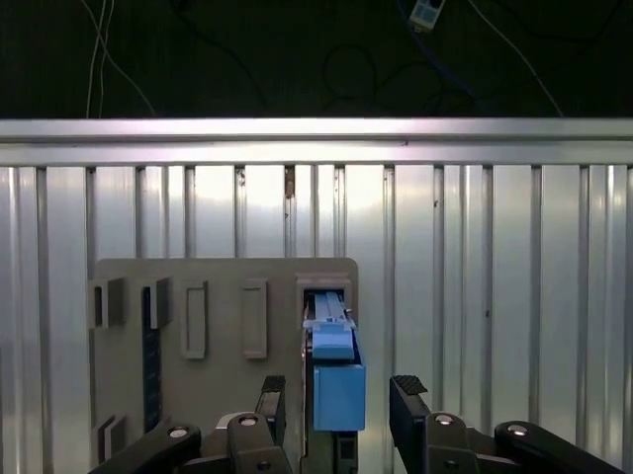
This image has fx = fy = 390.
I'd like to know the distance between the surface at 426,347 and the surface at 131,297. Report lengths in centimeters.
I'd say 23.8 centimeters.

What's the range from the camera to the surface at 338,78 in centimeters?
Around 113.2 centimeters.

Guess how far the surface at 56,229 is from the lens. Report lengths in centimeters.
The surface at 56,229 sits about 31.3 centimeters away.

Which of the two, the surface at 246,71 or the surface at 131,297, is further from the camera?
The farther one is the surface at 246,71.

